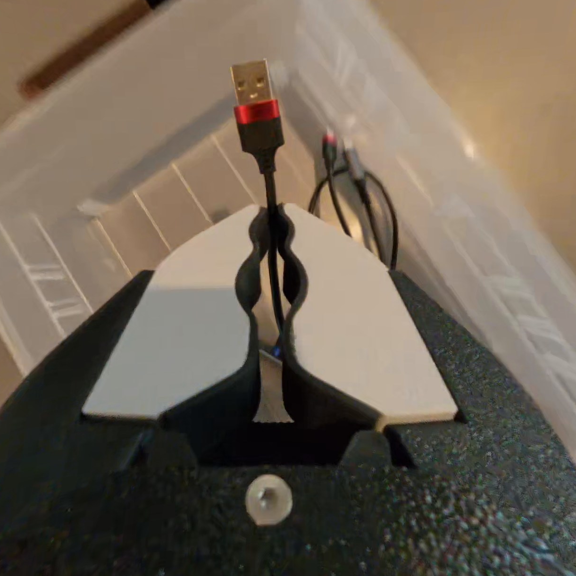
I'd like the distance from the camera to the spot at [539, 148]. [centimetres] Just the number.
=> 24.3
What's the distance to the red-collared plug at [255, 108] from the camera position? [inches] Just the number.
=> 4.5
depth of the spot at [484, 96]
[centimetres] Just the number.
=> 24.3
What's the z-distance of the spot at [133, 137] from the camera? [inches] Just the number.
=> 8.5
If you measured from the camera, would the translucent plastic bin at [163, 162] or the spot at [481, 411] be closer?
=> spot at [481, 411]
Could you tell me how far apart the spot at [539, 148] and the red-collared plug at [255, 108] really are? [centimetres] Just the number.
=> 21.8
